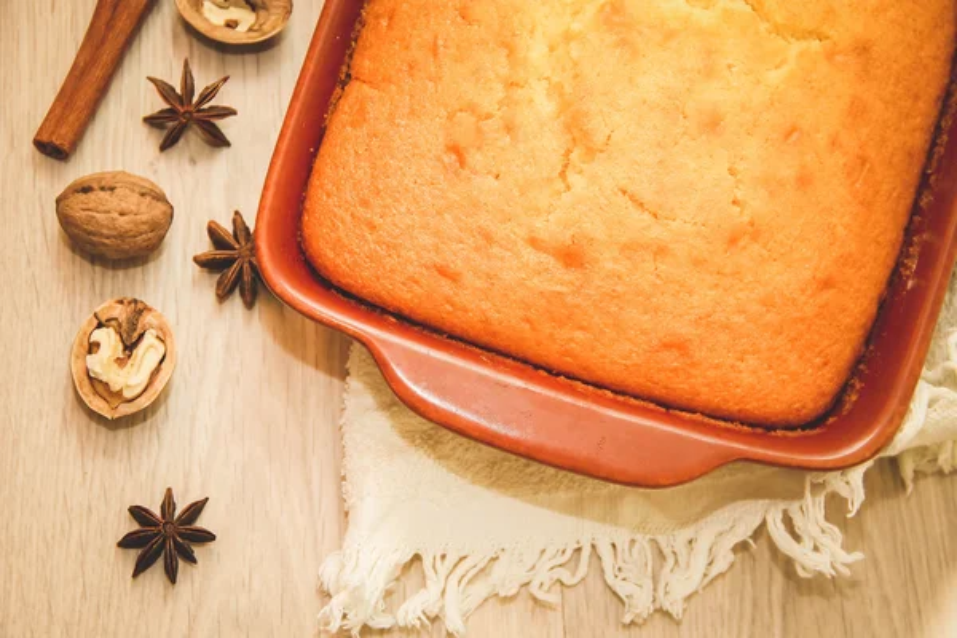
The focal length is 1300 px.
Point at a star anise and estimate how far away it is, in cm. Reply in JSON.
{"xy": [166, 535], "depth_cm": 43.4}
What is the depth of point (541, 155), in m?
0.40
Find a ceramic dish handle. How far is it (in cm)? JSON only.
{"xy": [544, 420], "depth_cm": 39.1}
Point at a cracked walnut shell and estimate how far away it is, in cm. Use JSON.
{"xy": [122, 358], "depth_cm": 43.4}
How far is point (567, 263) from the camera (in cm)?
39.8
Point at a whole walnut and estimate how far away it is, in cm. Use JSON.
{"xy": [114, 214], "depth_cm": 42.8}
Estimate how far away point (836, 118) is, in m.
0.40
